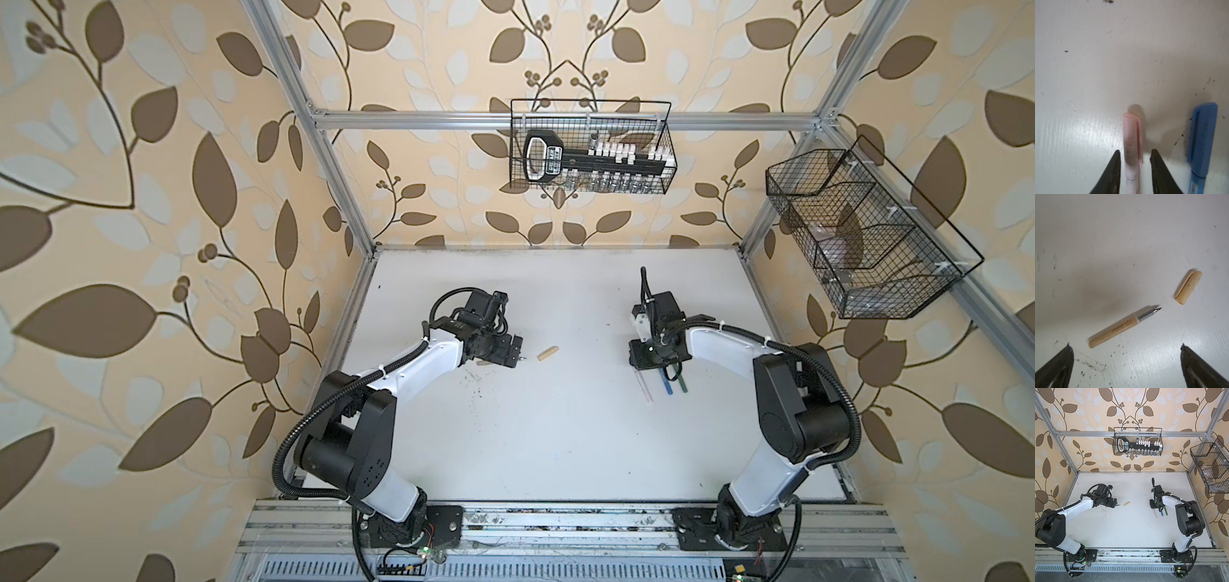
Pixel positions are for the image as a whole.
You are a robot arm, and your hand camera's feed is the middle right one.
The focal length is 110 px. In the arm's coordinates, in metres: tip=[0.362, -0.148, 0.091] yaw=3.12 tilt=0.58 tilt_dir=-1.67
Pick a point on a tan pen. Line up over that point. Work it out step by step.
Tan pen: at (1117, 329)
Spot straight below the gripper: (1124, 332)
Offset right in the picture ≈ -0.009 m
Offset up in the picture ≈ 0.005 m
Picture right, in the arm's axes = (cos(yaw), sin(yaw)) = (cos(3.12), sin(3.12)) = (-1.000, 0.022)
Picture up, in the arm's axes = (-sin(yaw), cos(yaw)) = (-0.022, -1.000)
Move = offset right × picture right + offset up × picture up = -0.009 × (-1.000, 0.022) + 0.005 × (-0.022, -1.000) = (0.009, -0.005) m
New position = tip + move = (0.362, -0.148) + (0.009, -0.005) = (0.371, -0.153) m
Distance to move = √(0.009² + (-0.005)²) = 0.010 m
Lined up before the move (within 0.02 m)? 0.010 < 0.02, so yes
